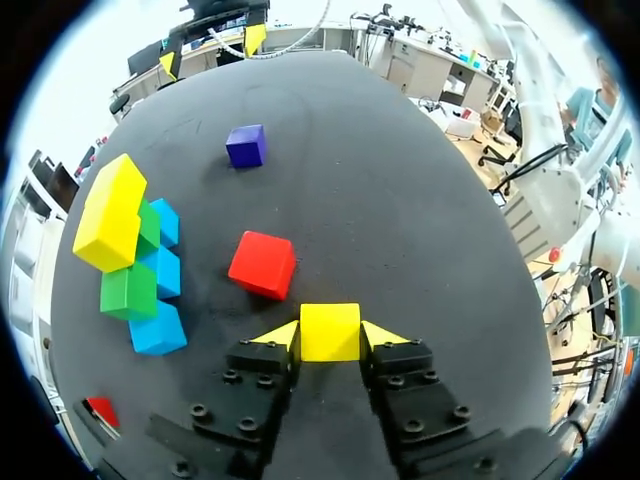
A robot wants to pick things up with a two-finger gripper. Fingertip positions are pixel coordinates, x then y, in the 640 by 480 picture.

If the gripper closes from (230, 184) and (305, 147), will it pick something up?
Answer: No

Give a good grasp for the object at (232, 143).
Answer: [[224, 156], [276, 149]]

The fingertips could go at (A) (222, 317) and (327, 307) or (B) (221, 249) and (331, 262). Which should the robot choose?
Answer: B

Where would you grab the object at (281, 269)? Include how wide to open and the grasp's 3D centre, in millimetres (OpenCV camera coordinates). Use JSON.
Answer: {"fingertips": [[210, 277], [329, 254]], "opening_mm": 84, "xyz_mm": [-41, 15, 135]}

